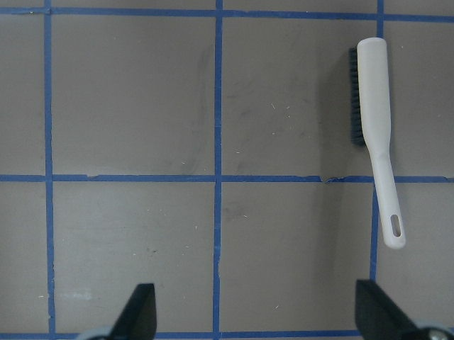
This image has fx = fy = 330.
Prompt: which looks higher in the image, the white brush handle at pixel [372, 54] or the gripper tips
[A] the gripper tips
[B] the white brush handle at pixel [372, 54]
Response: [B] the white brush handle at pixel [372, 54]

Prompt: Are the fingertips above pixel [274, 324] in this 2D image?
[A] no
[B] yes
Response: [B] yes

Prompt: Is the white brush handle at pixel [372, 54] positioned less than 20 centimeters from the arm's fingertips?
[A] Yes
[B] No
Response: [B] No

